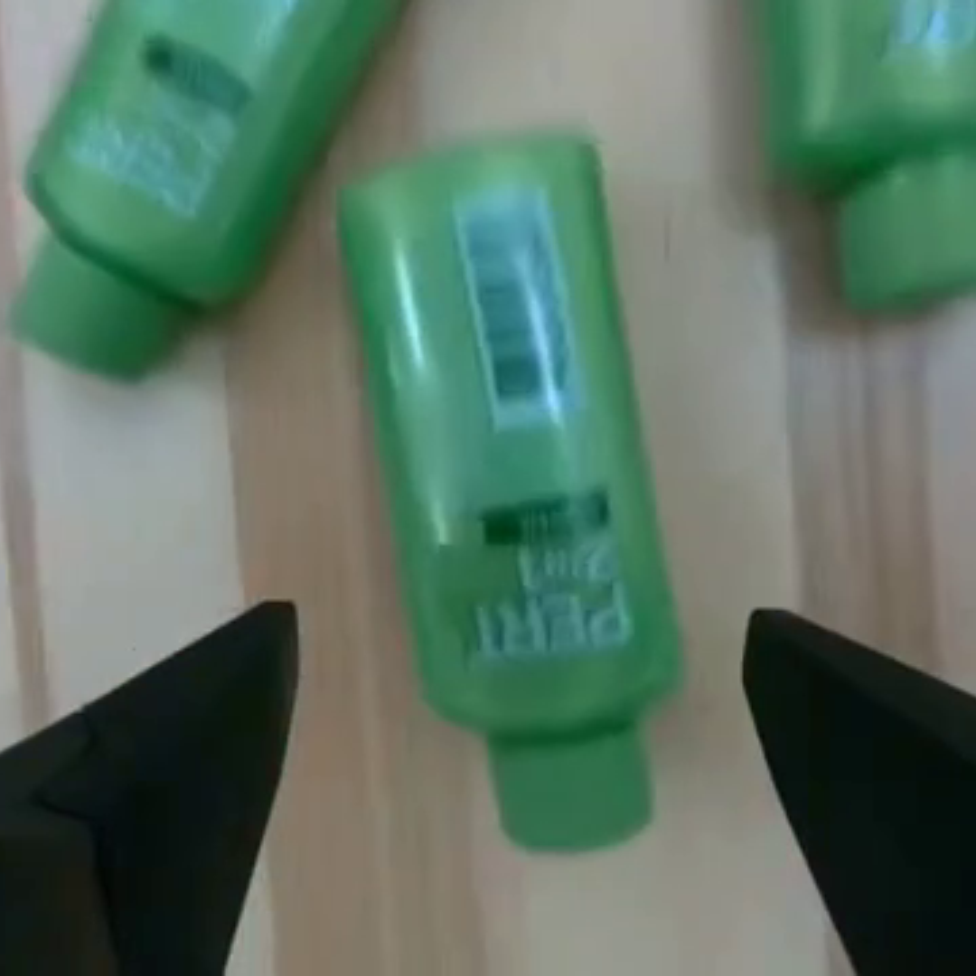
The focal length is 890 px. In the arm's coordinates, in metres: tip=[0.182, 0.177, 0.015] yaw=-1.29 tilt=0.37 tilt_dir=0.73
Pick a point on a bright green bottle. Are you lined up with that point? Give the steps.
Bright green bottle: at (917, 85)
Where the gripper would land: (530, 632)
Offset right in the image ≈ 0.047 m
Offset up in the image ≈ 0.069 m
Image right, in the arm's axes = (cos(yaw), sin(yaw)) = (cos(-1.29), sin(-1.29)) = (0.277, -0.961)
Image up, in the arm's axes = (-sin(yaw), cos(yaw)) = (0.961, 0.277)
Move = offset right * image right + offset up * image up = 0.047 * (0.277, -0.961) + 0.069 * (0.961, 0.277) = (0.079, -0.026) m
Target = tip + move = (0.182, 0.177) + (0.079, -0.026) = (0.261, 0.151) m
Distance to move = sqrt(0.079^2 + (-0.026)^2) = 0.083 m
Lined up (within 0.02 m)? 0.083 >= 0.02, so no
